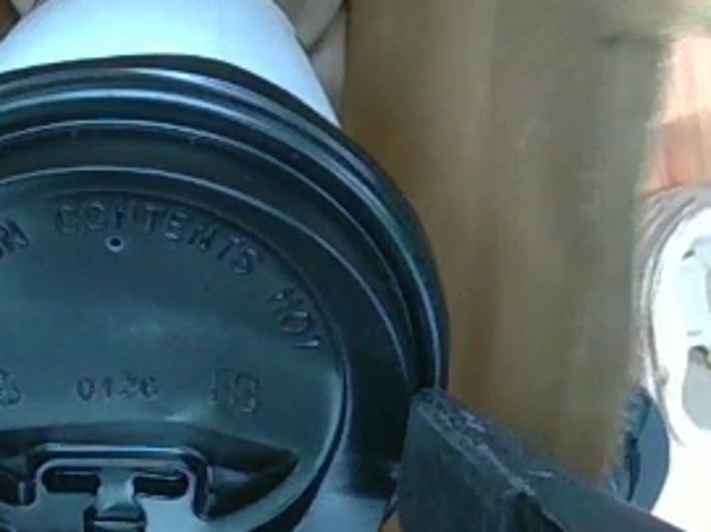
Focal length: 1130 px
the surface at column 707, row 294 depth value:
525 mm
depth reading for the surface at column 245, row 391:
139 mm
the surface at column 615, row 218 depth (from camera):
156 mm
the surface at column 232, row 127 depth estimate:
129 mm
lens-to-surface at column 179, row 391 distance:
138 mm
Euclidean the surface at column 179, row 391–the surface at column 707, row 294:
423 mm
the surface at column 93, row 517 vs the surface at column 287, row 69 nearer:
the surface at column 93, row 517
